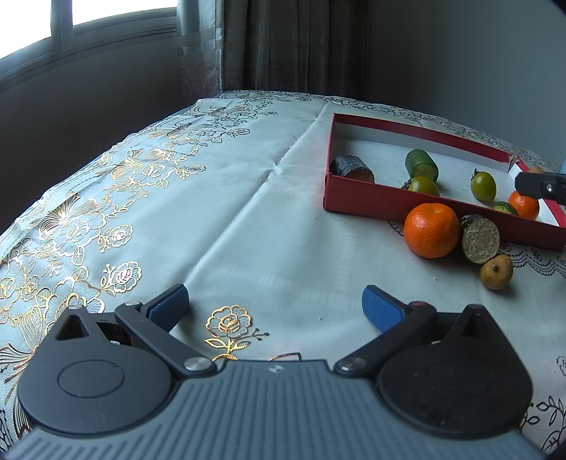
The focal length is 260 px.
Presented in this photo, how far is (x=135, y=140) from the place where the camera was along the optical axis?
36.8 centimetres

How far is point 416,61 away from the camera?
36.48 inches

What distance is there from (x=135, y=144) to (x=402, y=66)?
1.213 metres

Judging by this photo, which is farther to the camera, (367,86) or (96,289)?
(367,86)

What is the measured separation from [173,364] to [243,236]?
139 millimetres

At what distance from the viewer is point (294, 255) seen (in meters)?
0.181

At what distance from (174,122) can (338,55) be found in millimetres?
939

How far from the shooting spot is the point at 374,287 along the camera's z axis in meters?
0.137

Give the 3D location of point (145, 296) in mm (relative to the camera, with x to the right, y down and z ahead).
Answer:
(-83, 46, 148)

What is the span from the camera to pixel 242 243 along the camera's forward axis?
0.622ft

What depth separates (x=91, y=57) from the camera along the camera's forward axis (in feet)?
1.605

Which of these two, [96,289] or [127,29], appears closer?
[96,289]

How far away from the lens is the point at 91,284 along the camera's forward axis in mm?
151

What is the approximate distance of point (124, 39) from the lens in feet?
1.738

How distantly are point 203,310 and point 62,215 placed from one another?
0.207 m

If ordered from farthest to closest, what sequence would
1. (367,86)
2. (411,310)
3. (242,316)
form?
(367,86) > (242,316) > (411,310)

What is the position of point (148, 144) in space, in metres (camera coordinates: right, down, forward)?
(-0.190, -0.119, 0.349)

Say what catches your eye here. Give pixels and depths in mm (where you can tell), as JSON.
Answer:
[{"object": "tablecloth", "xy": [226, 198], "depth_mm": 236}, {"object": "small tan fruit", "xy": [496, 272], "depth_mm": 139}, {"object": "little striped green fruit", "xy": [504, 207]}]
